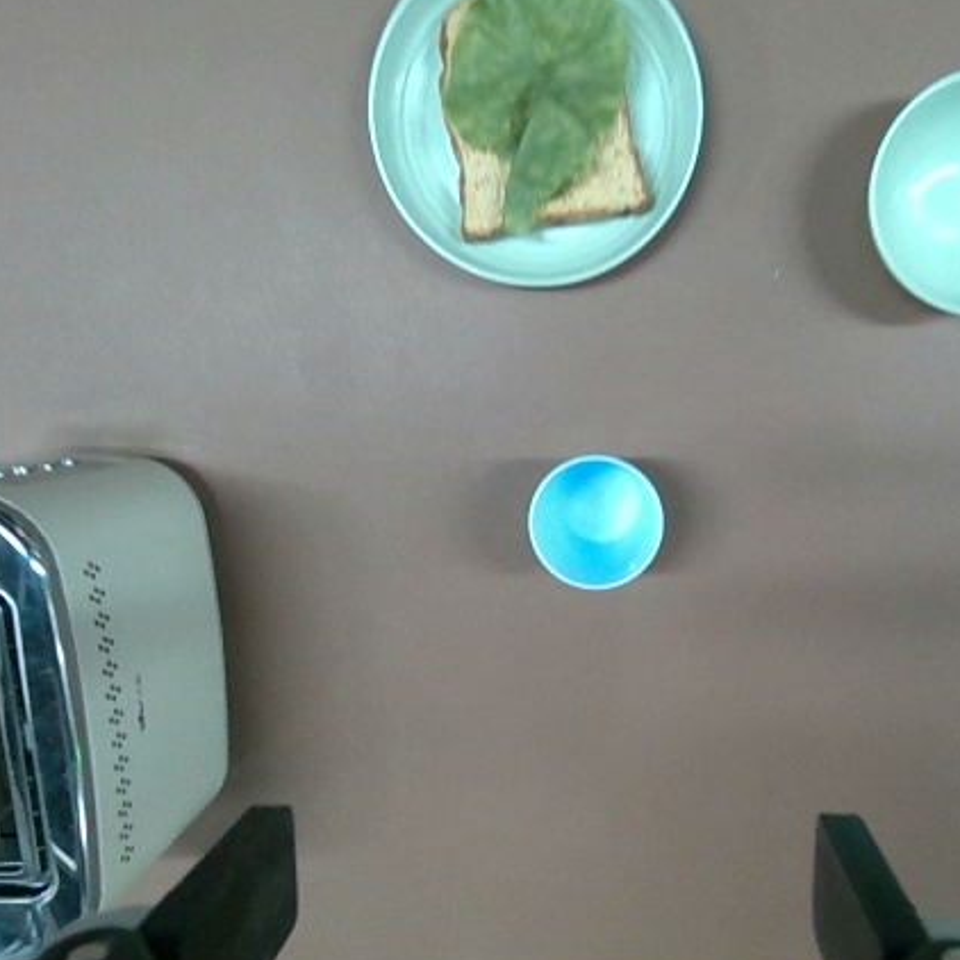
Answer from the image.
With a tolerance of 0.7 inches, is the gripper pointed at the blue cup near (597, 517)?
no

